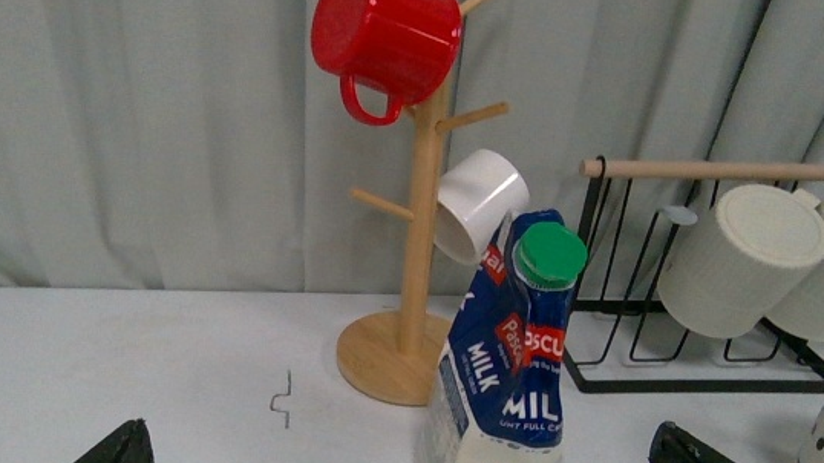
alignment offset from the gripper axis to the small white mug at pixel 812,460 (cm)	right: 30.1, down: 21.8
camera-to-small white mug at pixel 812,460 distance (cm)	39.1
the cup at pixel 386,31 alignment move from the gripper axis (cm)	right: 2.2, up: 2.7
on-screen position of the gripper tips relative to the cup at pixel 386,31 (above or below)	below
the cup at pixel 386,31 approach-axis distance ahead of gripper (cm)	30.2
